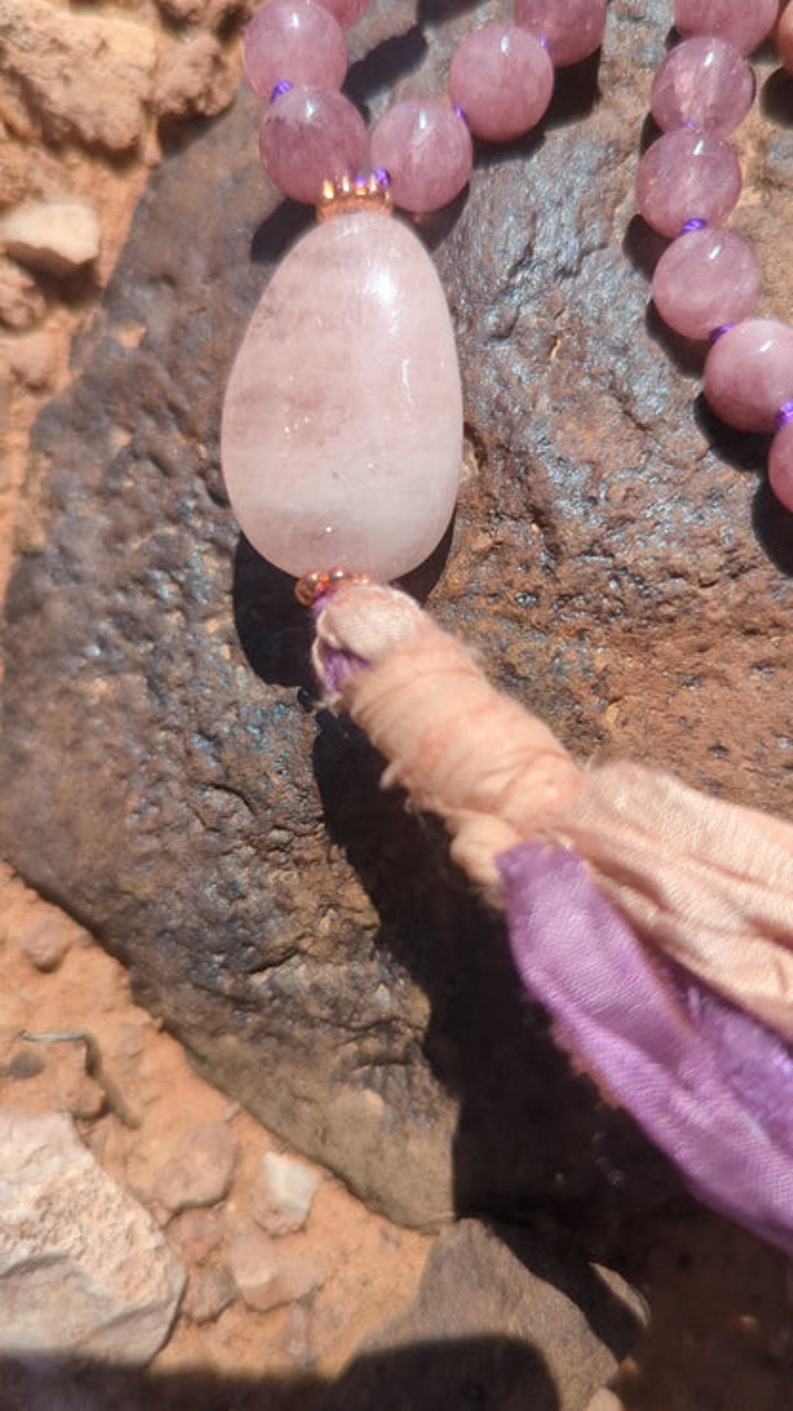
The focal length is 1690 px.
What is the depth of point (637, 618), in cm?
12.0
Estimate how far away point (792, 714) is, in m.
0.119
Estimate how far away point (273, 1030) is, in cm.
12.6
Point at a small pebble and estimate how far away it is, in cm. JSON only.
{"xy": [269, 1270], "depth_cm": 12.6}
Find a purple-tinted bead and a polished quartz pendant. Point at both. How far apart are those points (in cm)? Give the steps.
Purple-tinted bead: pixel (500, 81), depth ≈ 12.2 cm
Polished quartz pendant: pixel (347, 405), depth ≈ 11.2 cm
Difference across the image ≈ 2.7 cm
Depth difference = 12.2 - 11.2 = 1.0 cm
Straight-line distance = √(difference across the image² + depth difference²) = √(2.7² + 1.0²) = 2.9 cm
